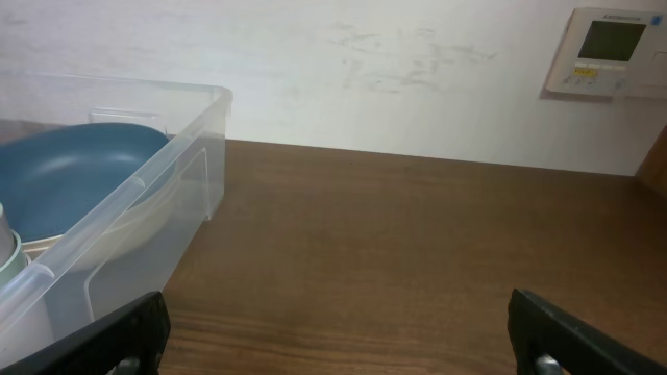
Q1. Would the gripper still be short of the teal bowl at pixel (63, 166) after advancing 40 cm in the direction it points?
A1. No

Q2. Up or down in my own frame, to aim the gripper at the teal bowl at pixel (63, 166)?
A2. Down

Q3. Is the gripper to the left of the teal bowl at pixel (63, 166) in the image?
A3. No

